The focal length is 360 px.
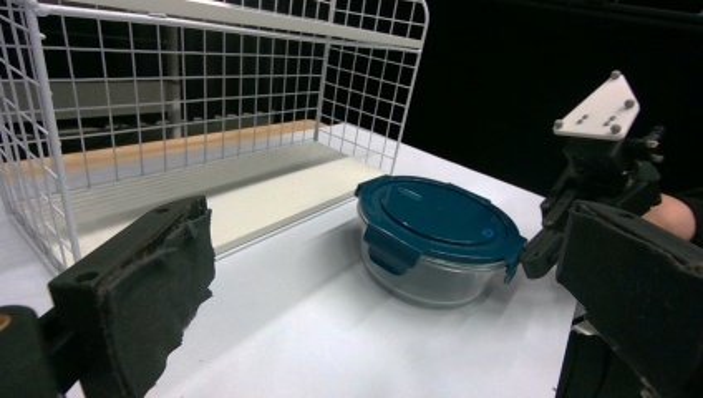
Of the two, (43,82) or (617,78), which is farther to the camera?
(617,78)

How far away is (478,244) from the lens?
0.981 ft

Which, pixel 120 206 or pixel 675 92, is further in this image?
pixel 675 92

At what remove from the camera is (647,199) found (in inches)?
11.17

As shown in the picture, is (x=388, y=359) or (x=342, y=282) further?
(x=342, y=282)

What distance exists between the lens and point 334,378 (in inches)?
9.22

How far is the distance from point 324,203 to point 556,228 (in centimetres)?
23.9

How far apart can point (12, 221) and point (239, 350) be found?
0.243 metres

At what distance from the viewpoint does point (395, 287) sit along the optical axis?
31.6 cm

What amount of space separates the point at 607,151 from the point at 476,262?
13.0 cm

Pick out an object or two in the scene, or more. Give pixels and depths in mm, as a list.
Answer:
- container (431, 237): 295 mm

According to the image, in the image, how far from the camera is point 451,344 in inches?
10.98

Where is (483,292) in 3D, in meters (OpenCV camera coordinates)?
(0.126, 0.089, 0.344)

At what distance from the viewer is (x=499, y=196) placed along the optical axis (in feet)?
1.863

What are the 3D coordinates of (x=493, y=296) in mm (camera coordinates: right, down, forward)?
(135, 92, 343)

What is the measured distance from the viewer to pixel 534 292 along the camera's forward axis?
35.8 centimetres

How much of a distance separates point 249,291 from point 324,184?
0.663 ft

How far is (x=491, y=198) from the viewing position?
0.553 meters
